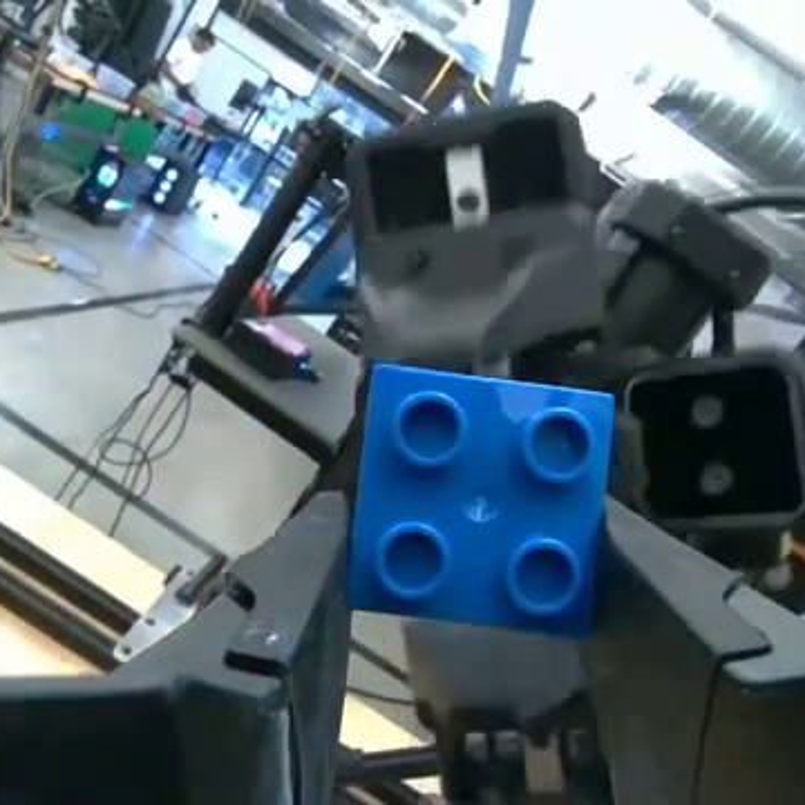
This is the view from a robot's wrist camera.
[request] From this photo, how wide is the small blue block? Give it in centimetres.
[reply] ~3.1 cm.
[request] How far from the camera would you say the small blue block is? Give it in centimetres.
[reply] ~9.3 cm.
